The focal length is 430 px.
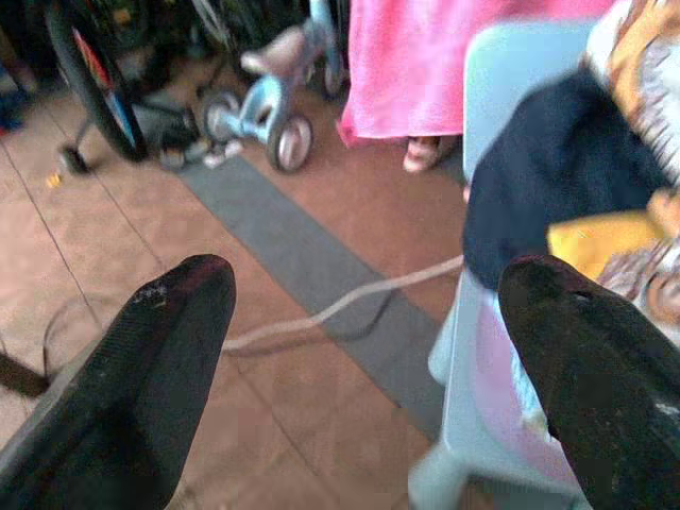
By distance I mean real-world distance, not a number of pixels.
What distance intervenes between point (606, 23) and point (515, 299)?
0.698 feet

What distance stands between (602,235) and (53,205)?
1335 mm

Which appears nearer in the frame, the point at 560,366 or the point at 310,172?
the point at 560,366

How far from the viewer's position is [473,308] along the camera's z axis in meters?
0.57

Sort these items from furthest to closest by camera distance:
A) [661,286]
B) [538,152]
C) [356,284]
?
[356,284], [538,152], [661,286]

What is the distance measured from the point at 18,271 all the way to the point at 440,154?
43.01 inches

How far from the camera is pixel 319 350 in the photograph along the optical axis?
2.860ft

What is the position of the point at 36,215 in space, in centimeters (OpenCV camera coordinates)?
(-82.8, -10.8, 114.7)

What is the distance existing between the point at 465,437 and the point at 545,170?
353 millimetres

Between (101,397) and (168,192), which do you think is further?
(168,192)

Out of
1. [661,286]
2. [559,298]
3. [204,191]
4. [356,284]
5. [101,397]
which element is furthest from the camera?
[204,191]

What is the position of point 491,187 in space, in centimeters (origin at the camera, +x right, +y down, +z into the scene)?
(8.0, -3.7, 23.3)

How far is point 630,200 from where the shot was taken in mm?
198

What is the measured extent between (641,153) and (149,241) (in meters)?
1.06

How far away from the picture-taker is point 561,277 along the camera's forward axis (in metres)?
0.08

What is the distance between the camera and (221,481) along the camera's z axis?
29.11 inches

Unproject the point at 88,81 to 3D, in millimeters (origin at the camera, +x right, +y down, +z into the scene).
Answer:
(-607, -414, 1012)

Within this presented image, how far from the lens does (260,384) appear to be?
2.754 ft

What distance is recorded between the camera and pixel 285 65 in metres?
1.08

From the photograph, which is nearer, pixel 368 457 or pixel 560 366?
pixel 560 366

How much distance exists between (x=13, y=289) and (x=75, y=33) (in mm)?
662

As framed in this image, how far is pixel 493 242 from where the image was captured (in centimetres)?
21.6

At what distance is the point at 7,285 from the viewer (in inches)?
40.25
